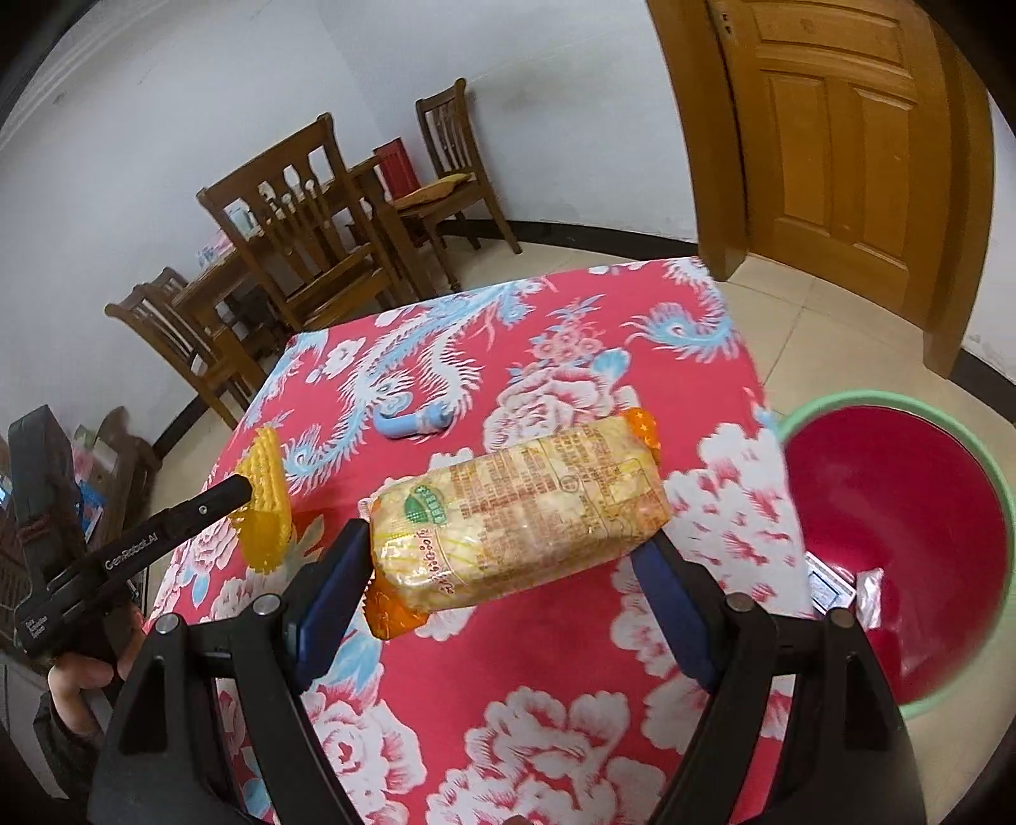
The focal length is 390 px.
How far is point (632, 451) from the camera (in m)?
0.116
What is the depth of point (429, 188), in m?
1.543
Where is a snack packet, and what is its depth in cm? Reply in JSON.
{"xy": [531, 514], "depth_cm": 10.3}
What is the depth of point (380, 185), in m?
1.125
